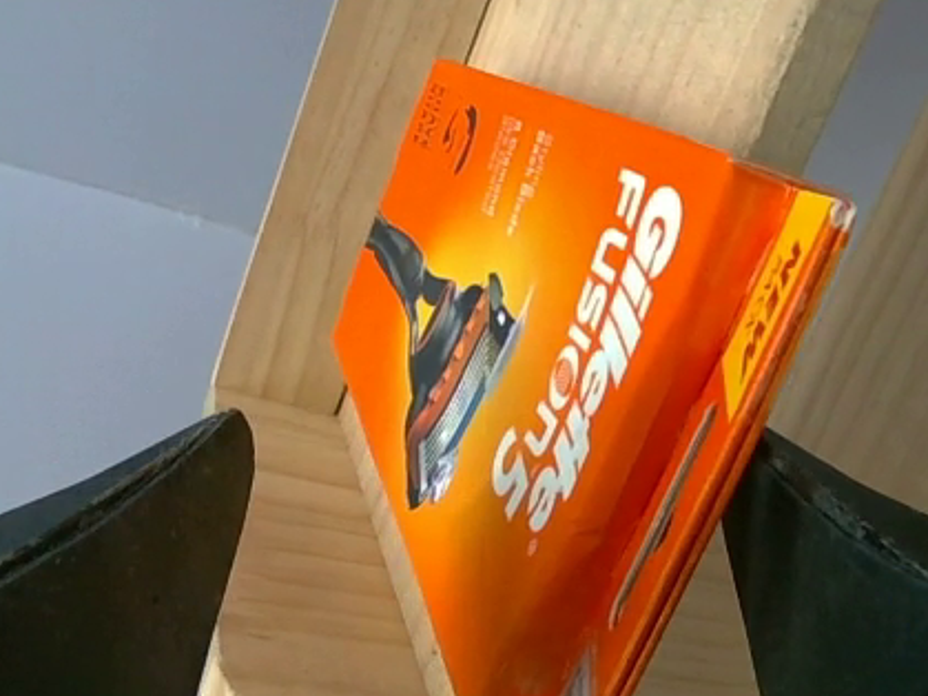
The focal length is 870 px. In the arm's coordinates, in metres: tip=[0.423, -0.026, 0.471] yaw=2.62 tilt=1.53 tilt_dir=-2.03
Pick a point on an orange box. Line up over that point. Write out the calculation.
Orange box: at (565, 411)
Where the gripper would land: (518, 440)
Offset right in the image ~ 0.015 m
Offset up in the image ~ -0.002 m
Image right, in the arm's axes = (cos(yaw), sin(yaw)) = (cos(2.62), sin(2.62)) = (-0.867, 0.498)
Image up, in the arm's axes = (-sin(yaw), cos(yaw)) = (-0.498, -0.867)
Move = offset right * image right + offset up * image up = 0.015 * (-0.867, 0.498) + (-0.002) * (-0.498, -0.867) = (-0.012, 0.009) m
Goal = tip + move = (0.423, -0.026) + (-0.012, 0.009) = (0.411, -0.017) m
Length of the move = sqrt((-0.012)**2 + 0.009**2) = 0.015 m
Lined up already (within 0.02 m)? 0.015 < 0.02, so yes
